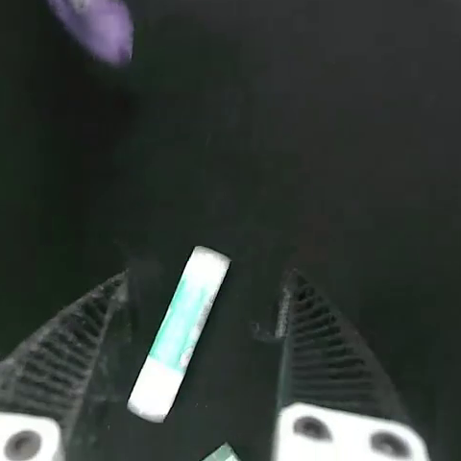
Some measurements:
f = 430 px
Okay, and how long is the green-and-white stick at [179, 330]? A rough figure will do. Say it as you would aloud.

nine centimetres

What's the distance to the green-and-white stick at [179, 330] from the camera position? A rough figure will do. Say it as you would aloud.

twenty-two centimetres

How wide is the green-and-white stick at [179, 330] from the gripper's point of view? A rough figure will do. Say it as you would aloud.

two centimetres

